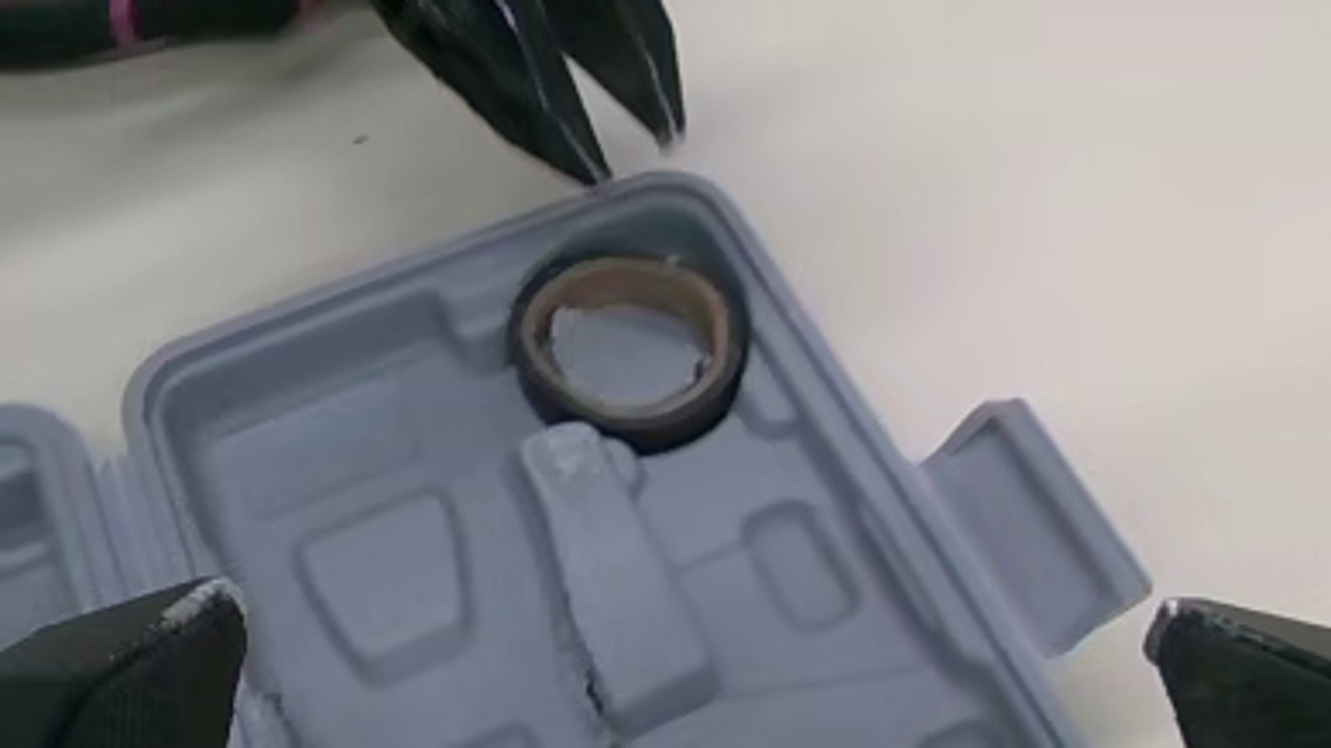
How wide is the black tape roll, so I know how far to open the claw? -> about 4.3cm
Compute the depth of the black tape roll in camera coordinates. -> about 24.9cm
